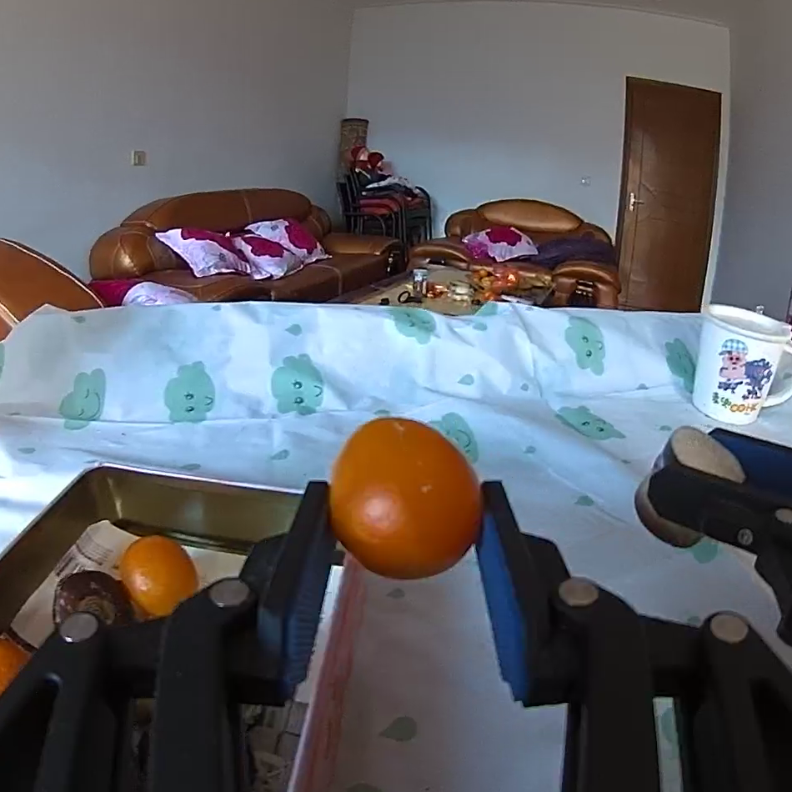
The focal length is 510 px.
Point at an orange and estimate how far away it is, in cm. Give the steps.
Location: (407, 503)
Edge pixels: (329, 498), (480, 498)
Apparent size = 480 - 329 = 151 px
True size ≈ 3.2 cm
Distance = focal length · true size / apparent size = 510 · 3.2 / 151 = 10.8 cm
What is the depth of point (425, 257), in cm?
357.0
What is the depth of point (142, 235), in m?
2.303
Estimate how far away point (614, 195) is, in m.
3.925
